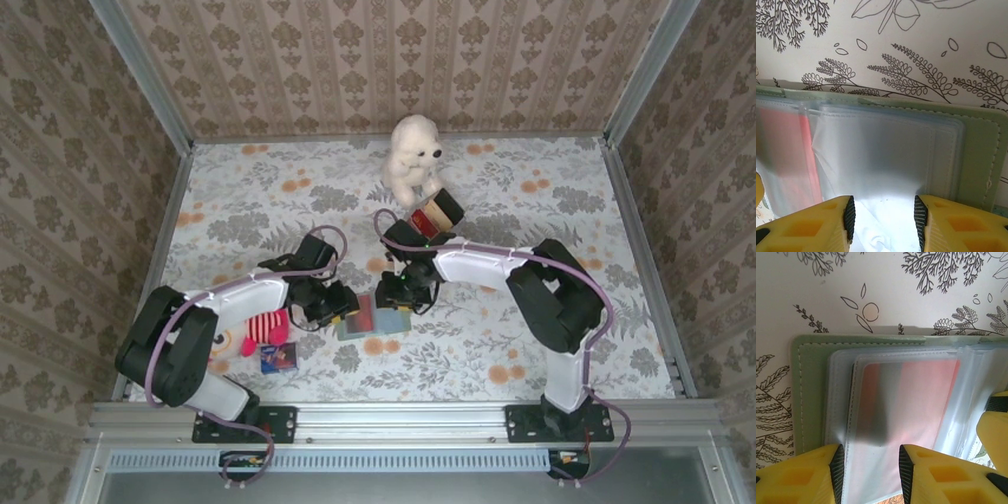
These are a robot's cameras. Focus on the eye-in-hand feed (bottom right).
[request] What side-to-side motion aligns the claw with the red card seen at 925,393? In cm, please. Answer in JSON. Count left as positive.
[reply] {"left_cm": -2.8}
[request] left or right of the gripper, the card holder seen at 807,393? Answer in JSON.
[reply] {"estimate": "left"}
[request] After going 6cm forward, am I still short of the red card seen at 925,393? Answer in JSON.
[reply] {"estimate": false}
